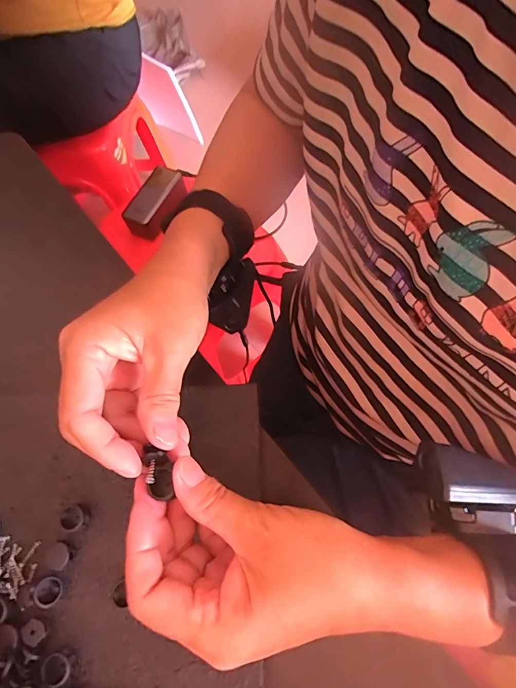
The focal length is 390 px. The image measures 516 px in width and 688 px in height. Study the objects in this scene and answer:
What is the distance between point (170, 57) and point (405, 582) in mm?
2030

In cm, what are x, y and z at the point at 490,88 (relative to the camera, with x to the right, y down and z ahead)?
(10.0, -11.0, 16.8)

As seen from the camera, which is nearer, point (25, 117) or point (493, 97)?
point (493, 97)

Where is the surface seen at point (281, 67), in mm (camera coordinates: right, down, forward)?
(17, -203, 286)

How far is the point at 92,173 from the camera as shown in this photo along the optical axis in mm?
836

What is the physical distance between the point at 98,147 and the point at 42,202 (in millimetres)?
447

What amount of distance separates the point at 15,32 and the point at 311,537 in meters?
0.828

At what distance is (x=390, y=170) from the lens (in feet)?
0.719

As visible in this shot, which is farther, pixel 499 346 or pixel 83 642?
pixel 83 642

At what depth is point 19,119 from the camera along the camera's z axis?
2.272 ft

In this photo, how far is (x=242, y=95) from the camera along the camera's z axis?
329 mm

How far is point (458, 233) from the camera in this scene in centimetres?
19.5

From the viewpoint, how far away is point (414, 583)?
178mm

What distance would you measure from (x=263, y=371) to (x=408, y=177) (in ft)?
1.133

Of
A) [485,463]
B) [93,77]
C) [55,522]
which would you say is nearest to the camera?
[485,463]

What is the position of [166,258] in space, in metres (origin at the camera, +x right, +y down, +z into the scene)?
(-0.055, -0.051, 0.232)

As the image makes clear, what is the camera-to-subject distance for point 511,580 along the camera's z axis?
0.593ft

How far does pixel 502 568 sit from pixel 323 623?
8.9cm

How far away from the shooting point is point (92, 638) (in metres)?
0.241

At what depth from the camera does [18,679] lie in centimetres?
22.5

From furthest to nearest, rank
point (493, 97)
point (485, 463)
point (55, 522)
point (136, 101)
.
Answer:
1. point (136, 101)
2. point (55, 522)
3. point (485, 463)
4. point (493, 97)

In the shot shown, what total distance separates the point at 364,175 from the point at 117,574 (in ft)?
0.989

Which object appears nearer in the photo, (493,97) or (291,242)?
(493,97)
